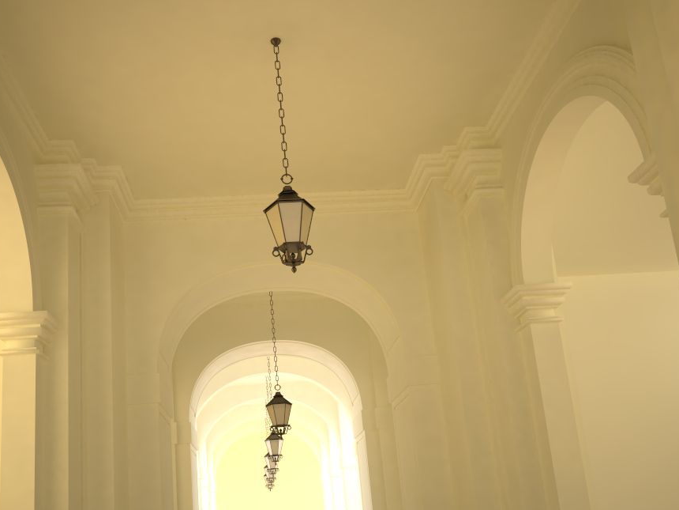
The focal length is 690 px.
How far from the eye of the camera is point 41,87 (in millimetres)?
7822

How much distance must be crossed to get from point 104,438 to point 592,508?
19.4 feet

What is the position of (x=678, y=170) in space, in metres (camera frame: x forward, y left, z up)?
(5.06, -2.37, 0.57)

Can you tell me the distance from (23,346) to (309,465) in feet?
96.0

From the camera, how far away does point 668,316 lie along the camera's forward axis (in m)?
15.8

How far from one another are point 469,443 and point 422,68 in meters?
4.56

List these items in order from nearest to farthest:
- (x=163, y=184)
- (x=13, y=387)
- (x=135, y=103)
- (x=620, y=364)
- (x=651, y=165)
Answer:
1. (x=651, y=165)
2. (x=13, y=387)
3. (x=135, y=103)
4. (x=163, y=184)
5. (x=620, y=364)

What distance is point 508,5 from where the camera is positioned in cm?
746

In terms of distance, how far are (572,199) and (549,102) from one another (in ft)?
15.8

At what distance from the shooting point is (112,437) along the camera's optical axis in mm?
8251

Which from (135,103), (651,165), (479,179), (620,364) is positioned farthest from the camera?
(620,364)

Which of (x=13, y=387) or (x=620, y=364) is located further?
(x=620, y=364)

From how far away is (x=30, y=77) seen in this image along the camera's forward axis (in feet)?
25.1

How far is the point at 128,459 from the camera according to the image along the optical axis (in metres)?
9.10

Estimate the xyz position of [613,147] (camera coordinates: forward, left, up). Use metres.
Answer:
(10.59, -3.98, 1.53)

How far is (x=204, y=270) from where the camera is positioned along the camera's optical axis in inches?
405

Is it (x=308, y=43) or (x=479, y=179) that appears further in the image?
(x=479, y=179)

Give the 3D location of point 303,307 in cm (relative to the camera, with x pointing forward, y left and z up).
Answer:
(1494, 78, -114)

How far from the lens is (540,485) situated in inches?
308

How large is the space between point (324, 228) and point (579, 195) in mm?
4468

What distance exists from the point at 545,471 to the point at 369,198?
16.1 feet

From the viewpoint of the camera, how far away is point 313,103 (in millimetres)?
8624

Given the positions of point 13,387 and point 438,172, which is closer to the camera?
point 13,387
